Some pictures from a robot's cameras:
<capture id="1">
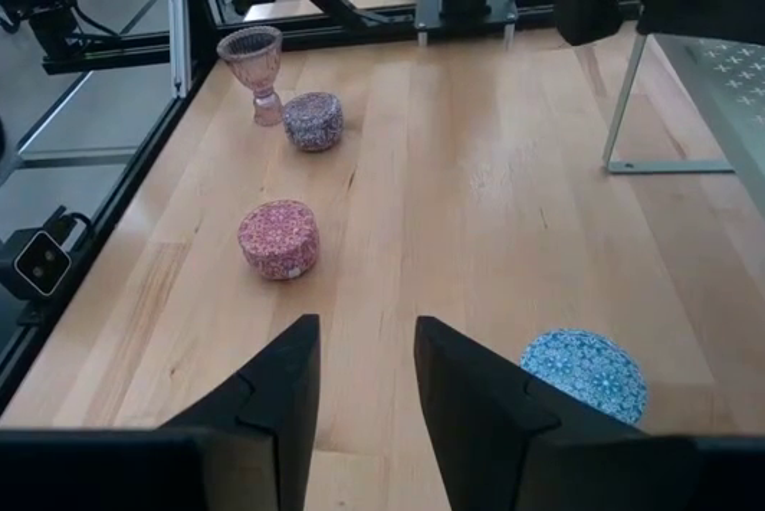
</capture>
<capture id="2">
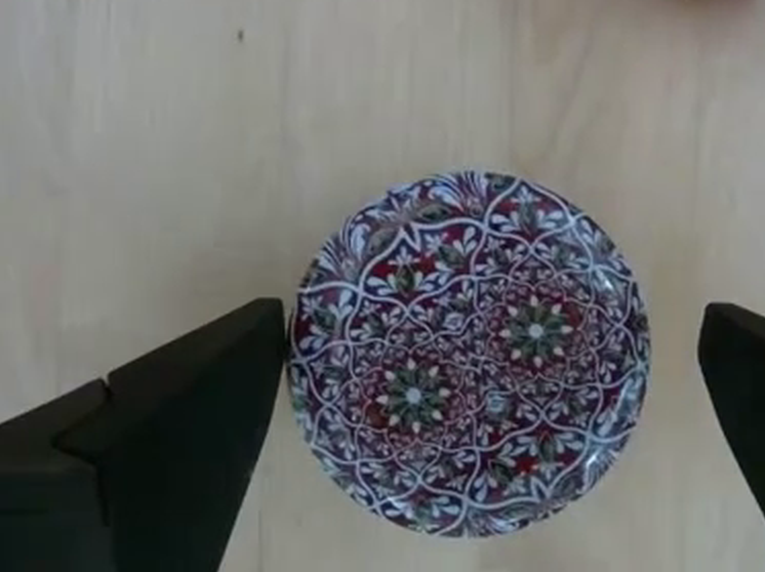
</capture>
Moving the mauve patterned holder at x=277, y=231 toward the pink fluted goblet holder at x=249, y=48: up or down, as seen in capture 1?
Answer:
Up
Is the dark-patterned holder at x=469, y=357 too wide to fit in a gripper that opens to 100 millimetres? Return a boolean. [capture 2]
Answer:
False
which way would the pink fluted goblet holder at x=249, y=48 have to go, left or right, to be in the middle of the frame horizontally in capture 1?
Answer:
Right
